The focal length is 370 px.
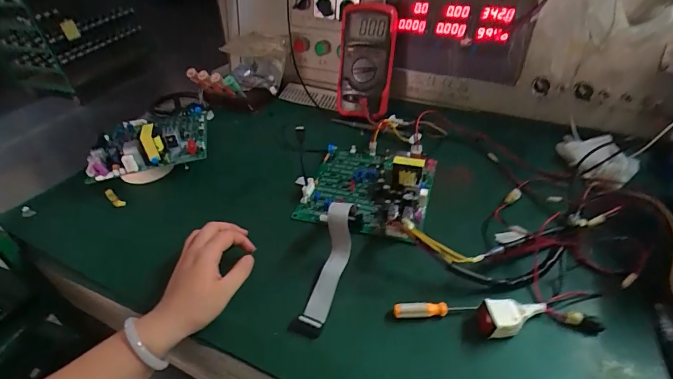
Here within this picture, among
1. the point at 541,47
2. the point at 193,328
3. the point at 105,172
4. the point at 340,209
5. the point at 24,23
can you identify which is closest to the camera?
the point at 193,328

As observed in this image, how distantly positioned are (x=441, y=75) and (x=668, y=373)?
1.774 ft

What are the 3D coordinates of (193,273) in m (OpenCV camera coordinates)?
(-0.156, 0.091, 0.403)

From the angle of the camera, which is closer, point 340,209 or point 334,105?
point 340,209

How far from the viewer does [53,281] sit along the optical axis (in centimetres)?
54.6

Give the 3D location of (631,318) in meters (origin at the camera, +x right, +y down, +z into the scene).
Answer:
(0.307, 0.134, 0.387)

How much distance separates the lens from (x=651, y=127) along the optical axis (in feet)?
1.89

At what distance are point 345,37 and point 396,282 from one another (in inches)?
19.81

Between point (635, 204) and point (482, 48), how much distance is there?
0.35m

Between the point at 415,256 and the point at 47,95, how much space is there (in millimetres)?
2723

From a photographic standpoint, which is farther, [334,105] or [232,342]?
[334,105]

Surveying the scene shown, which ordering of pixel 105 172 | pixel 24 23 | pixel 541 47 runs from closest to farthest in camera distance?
pixel 105 172, pixel 541 47, pixel 24 23

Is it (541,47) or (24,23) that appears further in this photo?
(24,23)

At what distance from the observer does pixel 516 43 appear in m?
0.62

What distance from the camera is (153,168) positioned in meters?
0.58

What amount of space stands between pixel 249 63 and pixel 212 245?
20.55 inches

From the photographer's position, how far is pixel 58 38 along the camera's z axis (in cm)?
211.4

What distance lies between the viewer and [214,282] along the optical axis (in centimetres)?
39.9

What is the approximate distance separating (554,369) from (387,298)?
17.4cm

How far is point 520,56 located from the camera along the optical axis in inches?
25.10

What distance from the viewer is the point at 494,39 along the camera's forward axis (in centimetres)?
64.0

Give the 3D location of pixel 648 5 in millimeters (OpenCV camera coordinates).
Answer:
(450, -265, 536)

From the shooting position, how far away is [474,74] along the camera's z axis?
0.69 m
